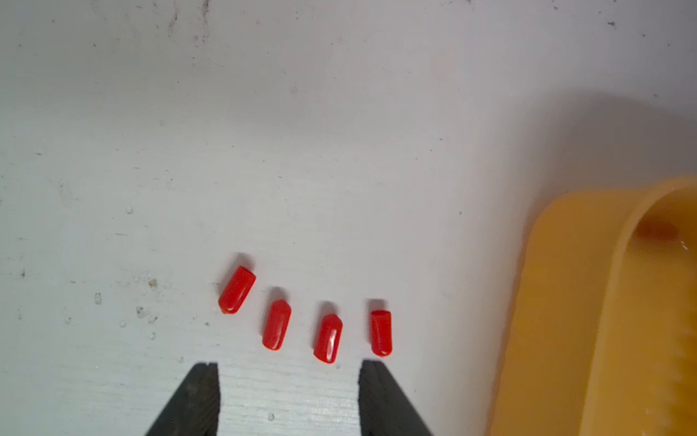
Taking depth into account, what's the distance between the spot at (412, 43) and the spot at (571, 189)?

14.2 centimetres

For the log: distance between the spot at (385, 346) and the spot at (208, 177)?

13.4 centimetres

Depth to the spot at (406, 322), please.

23.9 centimetres

